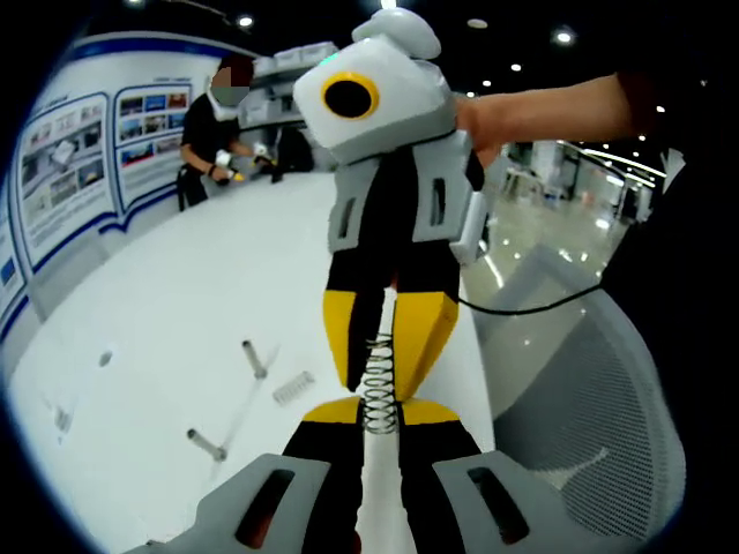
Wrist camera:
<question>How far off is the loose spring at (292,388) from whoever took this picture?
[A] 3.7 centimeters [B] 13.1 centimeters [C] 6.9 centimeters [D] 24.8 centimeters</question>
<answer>[D] 24.8 centimeters</answer>
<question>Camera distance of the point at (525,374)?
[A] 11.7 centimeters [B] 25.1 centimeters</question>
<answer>[B] 25.1 centimeters</answer>
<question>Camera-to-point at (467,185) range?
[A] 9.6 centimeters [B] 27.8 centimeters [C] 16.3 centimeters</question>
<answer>[A] 9.6 centimeters</answer>
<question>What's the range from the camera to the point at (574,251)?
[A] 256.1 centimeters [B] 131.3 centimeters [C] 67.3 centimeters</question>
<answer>[A] 256.1 centimeters</answer>
